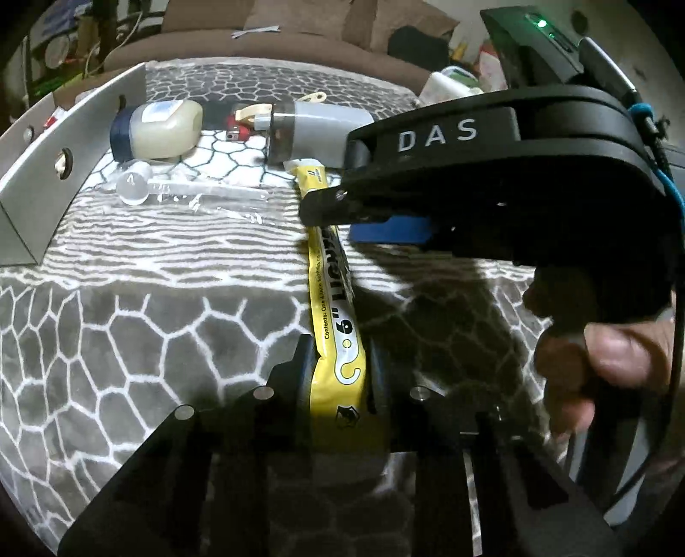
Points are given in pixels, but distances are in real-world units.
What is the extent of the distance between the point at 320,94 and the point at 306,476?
265mm

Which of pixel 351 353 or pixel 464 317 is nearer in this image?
pixel 351 353

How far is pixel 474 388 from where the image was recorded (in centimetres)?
13.7

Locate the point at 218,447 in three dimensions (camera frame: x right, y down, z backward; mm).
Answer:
(-36, 51, -61)

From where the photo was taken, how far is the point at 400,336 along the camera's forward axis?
0.144 metres

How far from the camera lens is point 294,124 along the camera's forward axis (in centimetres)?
16.7

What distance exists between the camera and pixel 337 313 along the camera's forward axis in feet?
0.395

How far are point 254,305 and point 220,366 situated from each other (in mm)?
37

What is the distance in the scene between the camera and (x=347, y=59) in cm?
80.1

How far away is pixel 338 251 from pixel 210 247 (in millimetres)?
74

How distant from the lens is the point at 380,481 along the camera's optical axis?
9.6cm

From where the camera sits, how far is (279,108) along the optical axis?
16.4 centimetres

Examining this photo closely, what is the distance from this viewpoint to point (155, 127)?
0.141 m

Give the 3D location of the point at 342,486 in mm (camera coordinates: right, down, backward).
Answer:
(1, 94, -91)

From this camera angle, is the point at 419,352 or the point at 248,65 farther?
the point at 248,65

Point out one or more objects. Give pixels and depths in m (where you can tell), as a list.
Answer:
- grey cylindrical canister [317, 129]: 0.174 m
- long yellow light-stick packet [334, 300]: 0.124 m
- patterned grey-and-white blanket [129, 343]: 0.096 m
- grey cardboard container wall [64, 167]
- dark blue cap [122, 134]

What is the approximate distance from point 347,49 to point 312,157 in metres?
1.164
